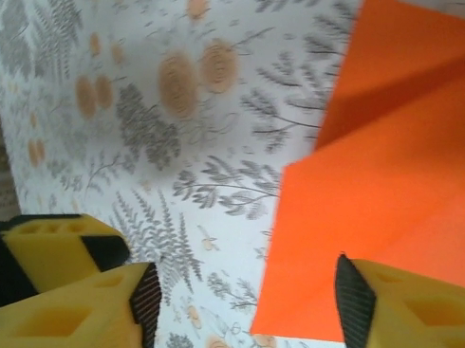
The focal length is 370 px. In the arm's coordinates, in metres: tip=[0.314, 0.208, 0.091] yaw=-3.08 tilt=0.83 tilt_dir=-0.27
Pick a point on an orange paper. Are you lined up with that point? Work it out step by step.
Orange paper: at (422, 179)
Spot straight below the gripper: (382, 201)
Error right in the picture ≈ 0.013 m
Error up in the picture ≈ 0.010 m
Picture right, in the arm's axes = (cos(yaw), sin(yaw)) = (cos(-3.08), sin(-3.08)) = (-0.998, -0.062)
Picture up, in the arm's axes = (-sin(yaw), cos(yaw)) = (0.062, -0.998)
Move = error right × picture right + error up × picture up = 0.013 × (-0.998, -0.062) + 0.010 × (0.062, -0.998) = (-0.012, -0.011) m
Target = tip + move = (0.314, 0.208) + (-0.012, -0.011) = (0.302, 0.197) m
Distance to move = √((-0.012)² + (-0.011)²) = 0.016 m
Lined up (within 0.02 m)? 0.016 < 0.02, so yes
